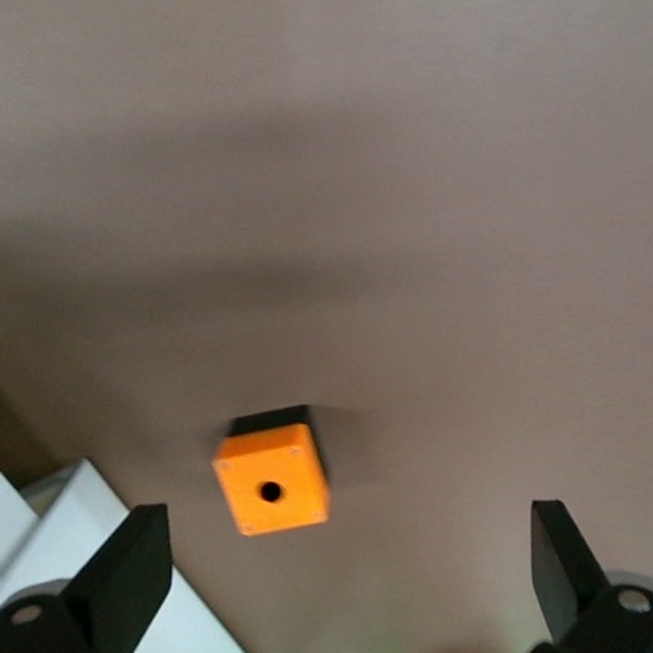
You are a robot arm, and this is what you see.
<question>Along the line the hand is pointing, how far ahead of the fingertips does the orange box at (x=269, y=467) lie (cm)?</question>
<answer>32.1 centimeters</answer>
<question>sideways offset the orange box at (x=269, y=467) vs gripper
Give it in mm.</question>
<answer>85 millimeters left</answer>
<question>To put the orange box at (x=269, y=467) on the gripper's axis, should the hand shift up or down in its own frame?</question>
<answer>down</answer>
